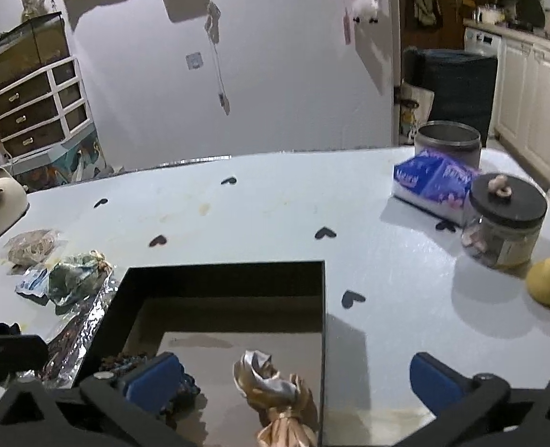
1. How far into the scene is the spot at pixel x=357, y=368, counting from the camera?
roughly 29.1 cm
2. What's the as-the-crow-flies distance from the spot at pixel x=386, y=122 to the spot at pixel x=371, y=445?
roughly 117.5 cm
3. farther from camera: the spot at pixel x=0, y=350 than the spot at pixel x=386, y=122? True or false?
false
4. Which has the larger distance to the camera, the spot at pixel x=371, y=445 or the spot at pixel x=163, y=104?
the spot at pixel x=163, y=104
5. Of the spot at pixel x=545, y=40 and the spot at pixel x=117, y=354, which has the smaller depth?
the spot at pixel x=117, y=354
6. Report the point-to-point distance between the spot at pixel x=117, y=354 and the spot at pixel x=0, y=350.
roughly 17.9 cm
